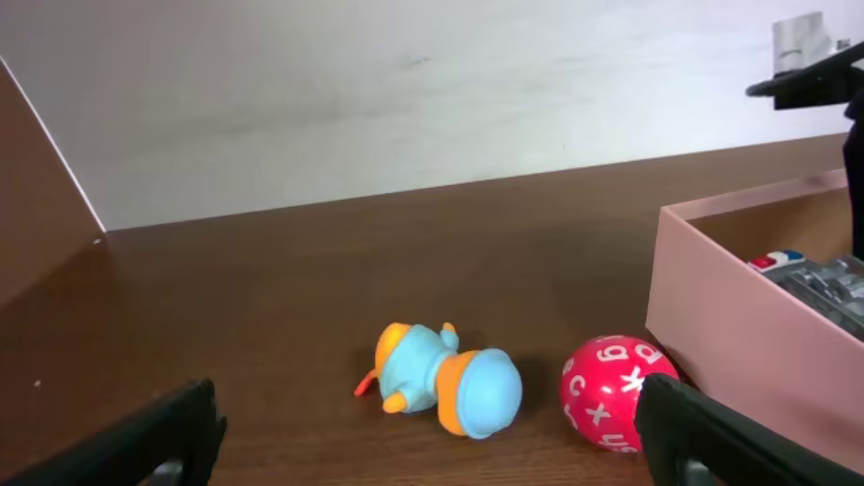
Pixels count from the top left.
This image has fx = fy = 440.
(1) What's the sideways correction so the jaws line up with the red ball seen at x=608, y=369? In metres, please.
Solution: right: 0.095 m
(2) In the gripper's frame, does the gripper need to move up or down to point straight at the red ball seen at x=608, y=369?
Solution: down
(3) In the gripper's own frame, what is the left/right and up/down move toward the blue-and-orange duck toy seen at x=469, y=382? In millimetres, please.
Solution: right: 20 mm / down: 111 mm
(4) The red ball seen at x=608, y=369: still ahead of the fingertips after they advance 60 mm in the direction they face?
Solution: yes
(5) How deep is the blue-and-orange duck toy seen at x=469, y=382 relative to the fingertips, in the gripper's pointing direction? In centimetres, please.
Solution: 12.1 cm
